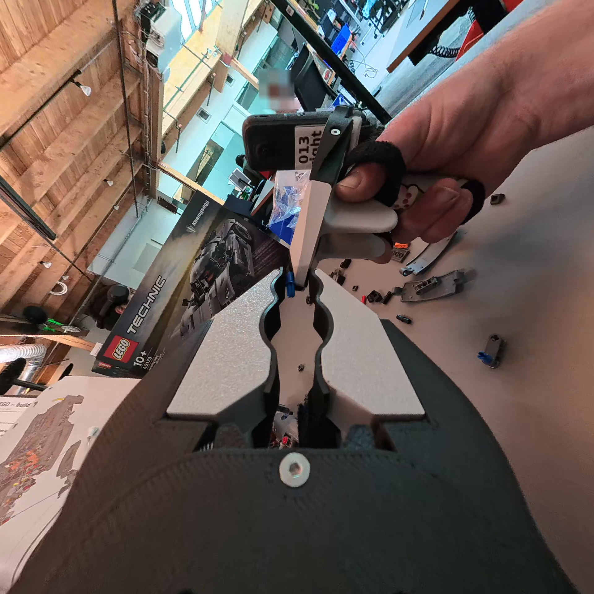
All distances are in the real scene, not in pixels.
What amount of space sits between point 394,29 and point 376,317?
19.866 feet

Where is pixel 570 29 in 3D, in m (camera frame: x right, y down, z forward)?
(0.148, -0.144, 0.134)

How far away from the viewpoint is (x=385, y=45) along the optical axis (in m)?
3.98

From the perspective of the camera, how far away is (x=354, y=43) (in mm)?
4865

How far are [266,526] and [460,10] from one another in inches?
68.29

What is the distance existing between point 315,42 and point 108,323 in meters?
1.94

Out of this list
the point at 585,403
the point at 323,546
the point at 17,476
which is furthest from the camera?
the point at 17,476

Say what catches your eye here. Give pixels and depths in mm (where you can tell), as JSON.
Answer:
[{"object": "grey table", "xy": [517, 408], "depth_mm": 154}, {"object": "curved panel", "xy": [430, 254], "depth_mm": 261}, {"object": "grey panel", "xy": [430, 286], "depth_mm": 237}, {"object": "blue pin", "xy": [290, 282]}, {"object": "set box", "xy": [180, 289], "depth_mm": 504}]

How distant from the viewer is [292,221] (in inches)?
21.41

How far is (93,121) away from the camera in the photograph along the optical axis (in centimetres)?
397.6

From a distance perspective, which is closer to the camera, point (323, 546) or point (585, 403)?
point (323, 546)

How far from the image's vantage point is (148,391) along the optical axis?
2.69 inches

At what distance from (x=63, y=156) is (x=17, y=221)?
116.1 cm

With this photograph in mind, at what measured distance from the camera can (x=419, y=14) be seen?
4.004 feet

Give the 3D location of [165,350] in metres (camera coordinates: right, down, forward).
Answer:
(-0.254, 0.104, 0.484)

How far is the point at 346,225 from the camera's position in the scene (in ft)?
0.49

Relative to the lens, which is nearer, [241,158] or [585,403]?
[585,403]

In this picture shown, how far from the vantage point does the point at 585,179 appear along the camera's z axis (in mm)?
180
